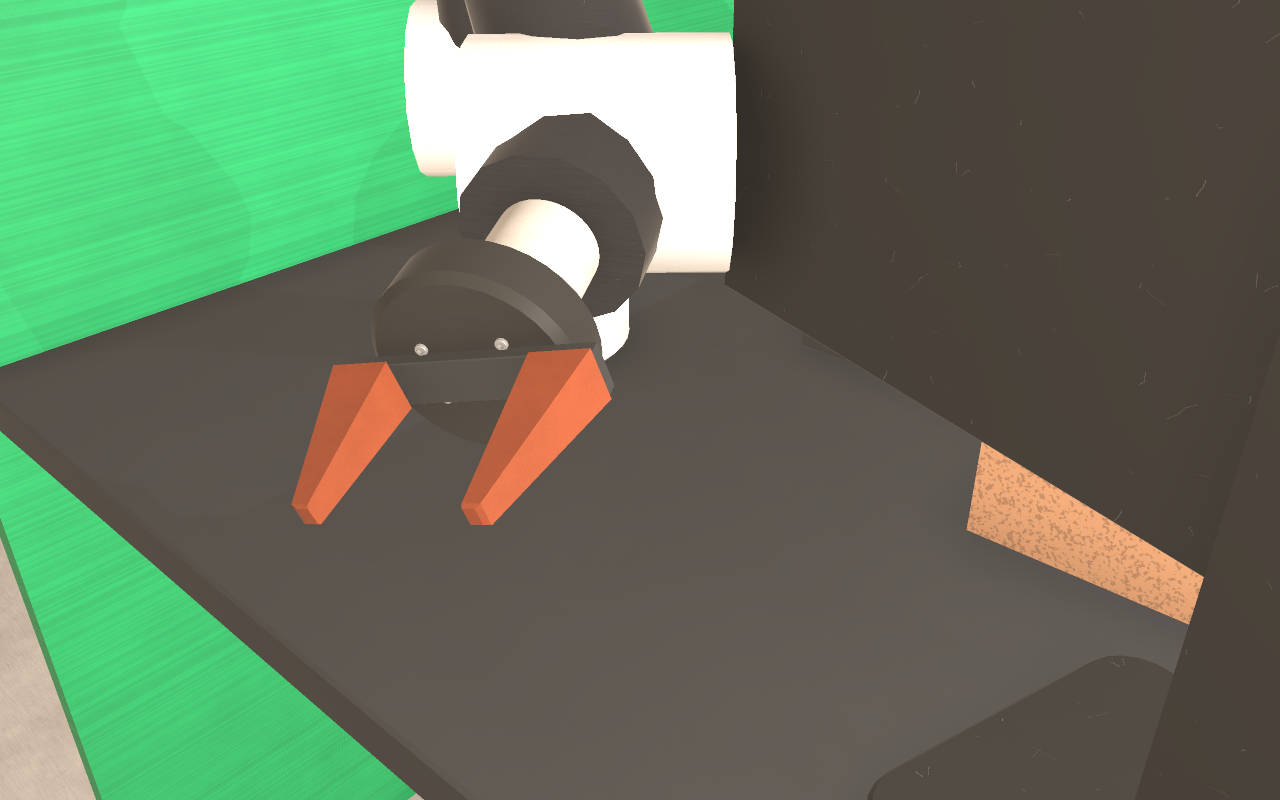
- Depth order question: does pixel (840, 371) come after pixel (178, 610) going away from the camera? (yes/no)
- no
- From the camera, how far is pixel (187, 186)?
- about 828 millimeters
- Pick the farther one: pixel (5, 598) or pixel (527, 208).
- pixel (5, 598)
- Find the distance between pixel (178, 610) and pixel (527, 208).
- about 654 millimeters
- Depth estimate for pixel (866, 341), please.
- about 480 millimeters
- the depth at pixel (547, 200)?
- about 459 millimeters
